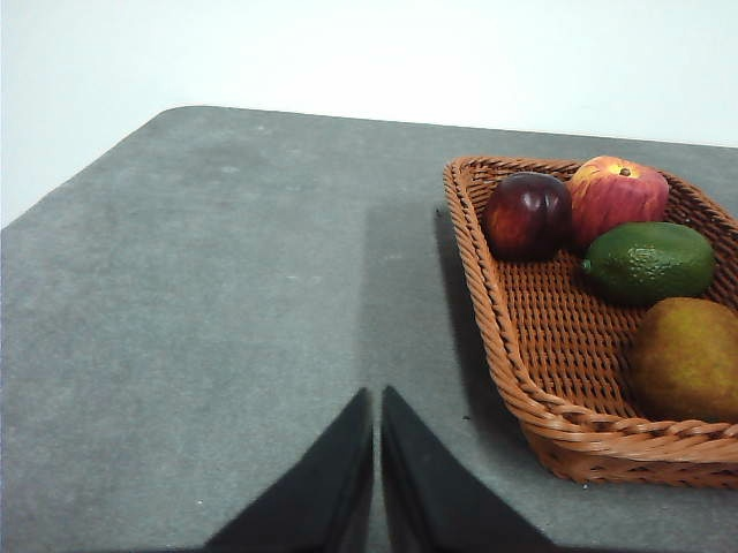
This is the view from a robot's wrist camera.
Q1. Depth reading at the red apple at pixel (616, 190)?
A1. 363 millimeters.

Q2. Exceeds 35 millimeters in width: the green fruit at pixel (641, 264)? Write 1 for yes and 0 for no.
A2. 1

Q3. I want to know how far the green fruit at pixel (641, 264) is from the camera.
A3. 324 millimeters.

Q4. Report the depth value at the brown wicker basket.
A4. 313 millimeters.

